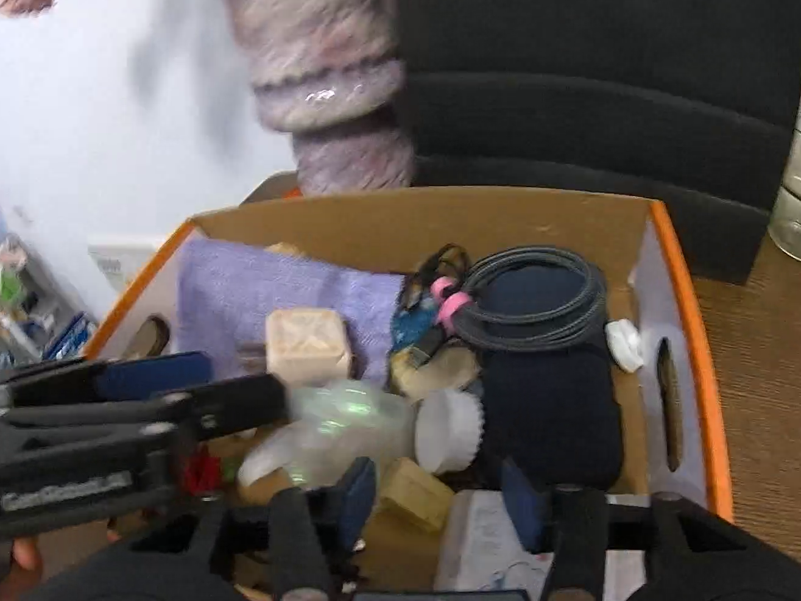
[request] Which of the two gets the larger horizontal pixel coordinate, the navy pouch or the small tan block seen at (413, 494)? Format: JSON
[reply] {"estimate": "the navy pouch"}
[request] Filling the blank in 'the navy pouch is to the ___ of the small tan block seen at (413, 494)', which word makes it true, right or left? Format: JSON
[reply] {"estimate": "right"}
